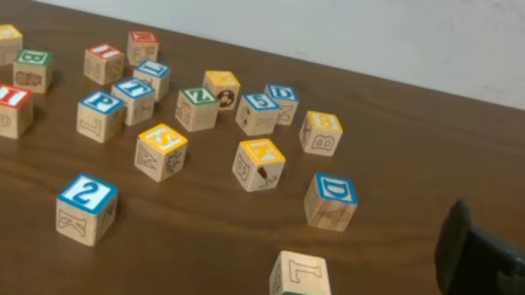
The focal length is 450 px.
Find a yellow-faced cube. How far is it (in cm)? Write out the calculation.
Location: (258, 168)
Opposite edges: (233, 168), (286, 161)
Size in the image = √((286 − 233)² + (168 − 161)²) = 53 px
True size ≈ 4.5 cm
Distance = focal length × true size / size in the image = 450 × 4.5 / 53 = 38.2 cm
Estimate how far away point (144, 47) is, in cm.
49.7
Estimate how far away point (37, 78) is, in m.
0.418
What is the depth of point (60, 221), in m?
0.292
